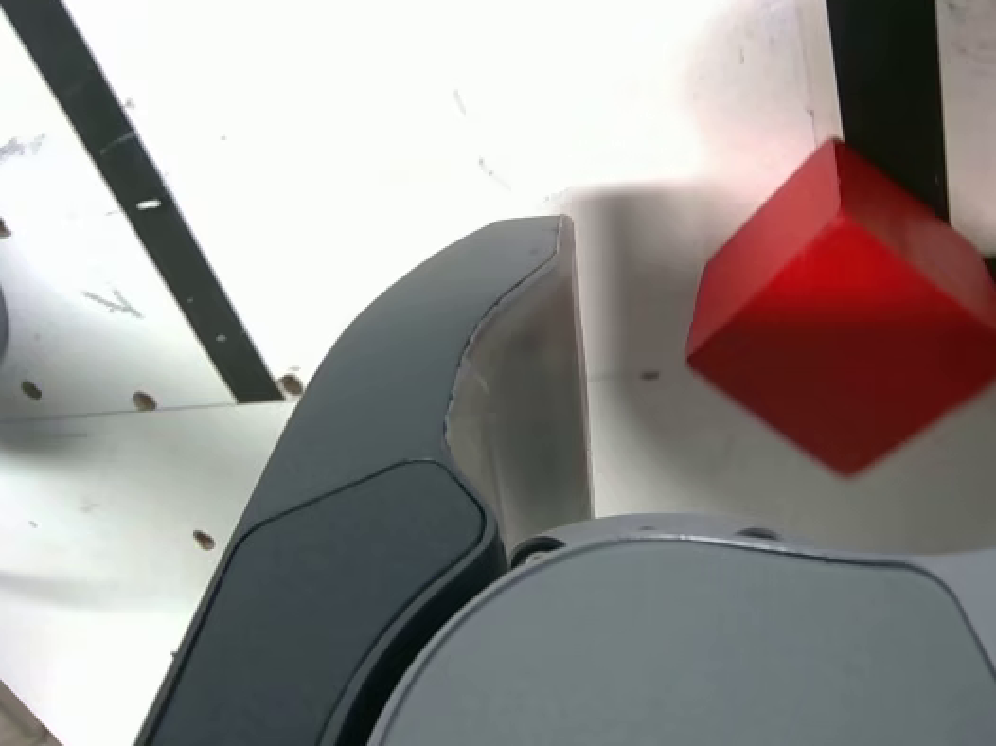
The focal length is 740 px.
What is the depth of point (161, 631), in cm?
33.2
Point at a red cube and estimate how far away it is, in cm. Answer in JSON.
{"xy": [853, 313], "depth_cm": 12.1}
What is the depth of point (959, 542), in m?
0.188
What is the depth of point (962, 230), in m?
0.149
